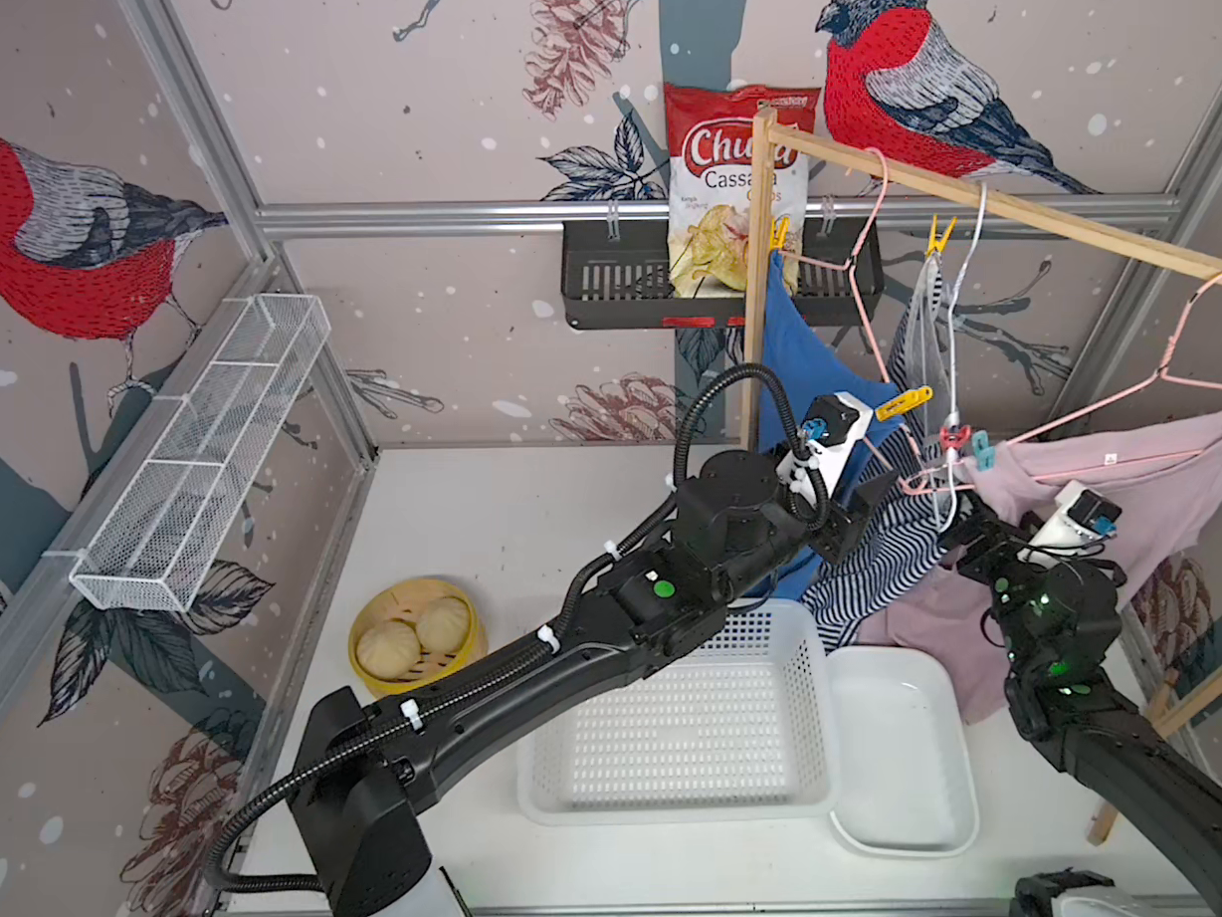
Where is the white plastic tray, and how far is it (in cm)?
(896, 773), 87.9 cm
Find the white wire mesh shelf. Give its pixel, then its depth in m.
(149, 551), 0.708 m
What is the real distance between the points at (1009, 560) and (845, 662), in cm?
25.6
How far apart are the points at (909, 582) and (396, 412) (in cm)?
87.7
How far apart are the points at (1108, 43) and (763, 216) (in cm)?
47.0
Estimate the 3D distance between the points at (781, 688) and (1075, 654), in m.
0.398
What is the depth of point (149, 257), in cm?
79.3
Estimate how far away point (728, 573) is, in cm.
55.6
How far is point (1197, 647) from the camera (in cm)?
95.9
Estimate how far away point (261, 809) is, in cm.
40.1
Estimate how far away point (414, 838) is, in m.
0.438
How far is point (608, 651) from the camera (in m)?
0.499
